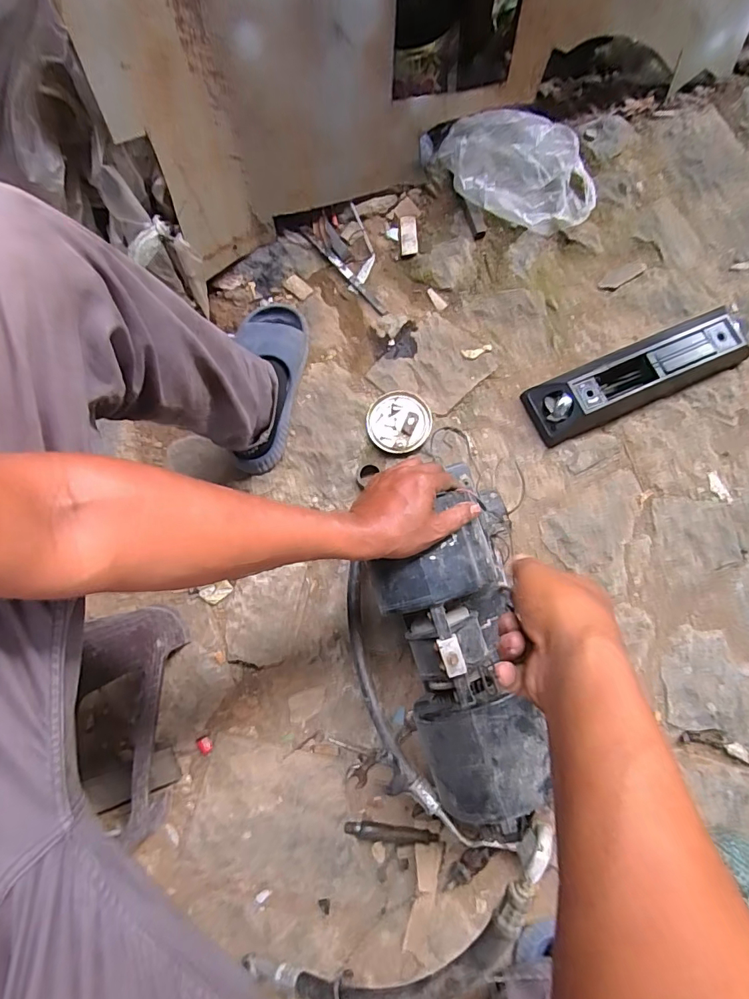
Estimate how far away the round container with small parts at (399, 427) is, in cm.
79.9
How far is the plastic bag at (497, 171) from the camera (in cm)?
83.8
